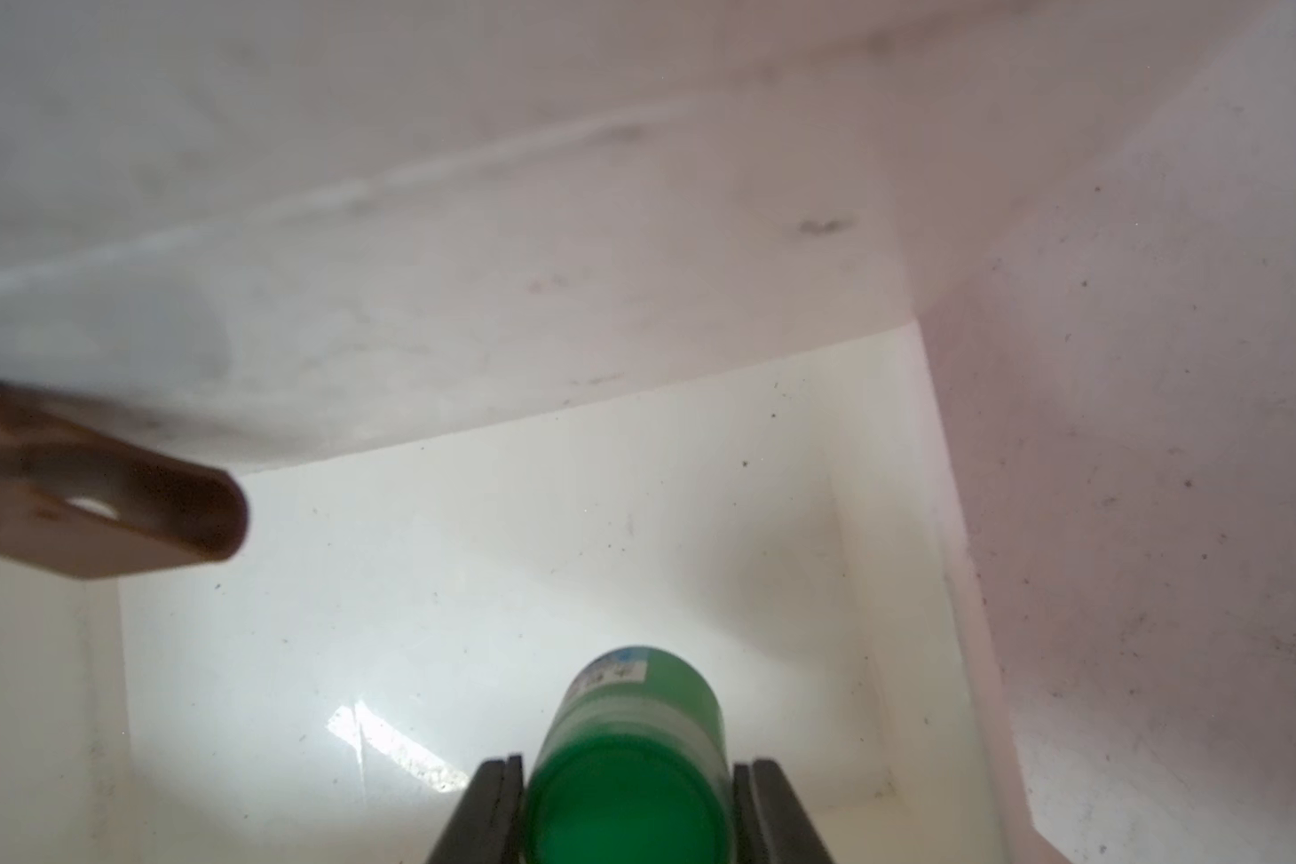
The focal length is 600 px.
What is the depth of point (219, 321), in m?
0.058
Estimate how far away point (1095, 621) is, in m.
0.172
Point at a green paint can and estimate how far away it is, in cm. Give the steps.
Pixel: (629, 792)
Opposite edges: (525, 799), (730, 799)
Apparent size = 730 - 525 = 205 px
Physical size ~ 2.8 cm
Distance = focal length * physical size / apparent size = 600 * 2.8 / 205 = 8.2 cm
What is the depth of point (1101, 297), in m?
0.180
